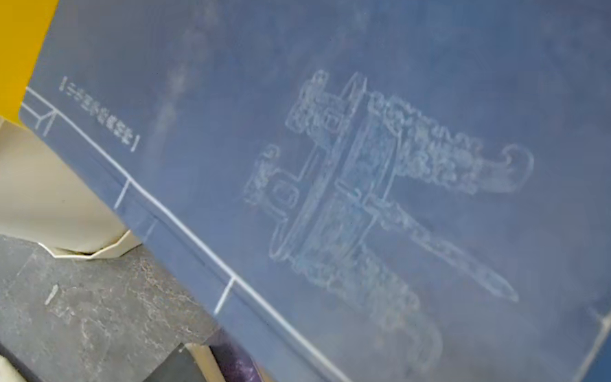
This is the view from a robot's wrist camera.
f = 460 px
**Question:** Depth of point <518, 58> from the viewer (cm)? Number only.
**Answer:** 7.8

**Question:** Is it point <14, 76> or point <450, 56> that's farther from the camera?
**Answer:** point <14, 76>

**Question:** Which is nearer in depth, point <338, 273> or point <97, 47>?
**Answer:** point <338, 273>

